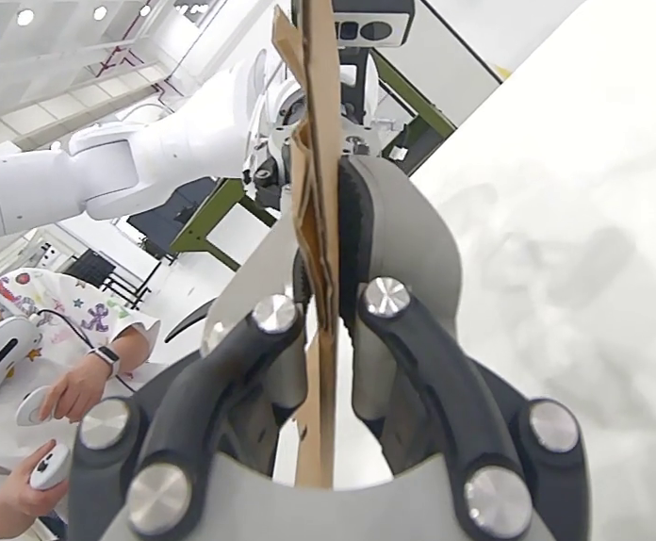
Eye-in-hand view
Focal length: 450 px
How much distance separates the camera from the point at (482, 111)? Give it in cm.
The point at (482, 111) sits about 53.2 centimeters away.
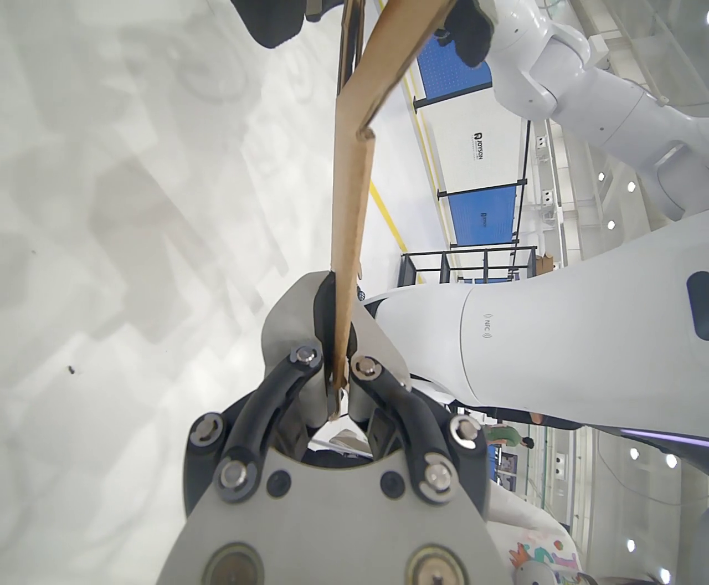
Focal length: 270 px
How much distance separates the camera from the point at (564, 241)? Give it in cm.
The point at (564, 241) sits about 428.2 centimeters away.
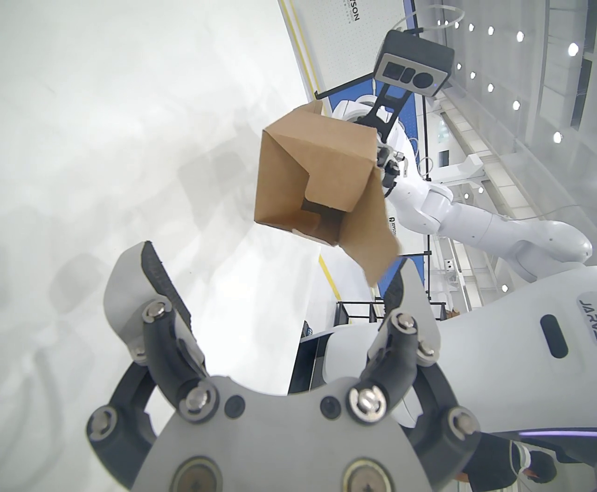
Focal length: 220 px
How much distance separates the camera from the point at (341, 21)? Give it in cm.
The point at (341, 21) sits about 210.8 centimeters away.
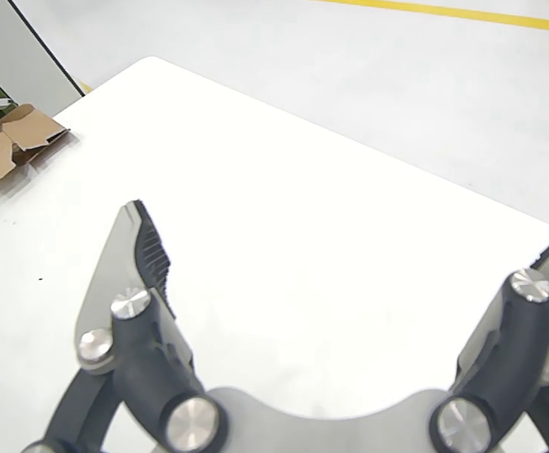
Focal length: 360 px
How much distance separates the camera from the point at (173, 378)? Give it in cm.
The point at (173, 378) sits about 7.4 centimeters away.
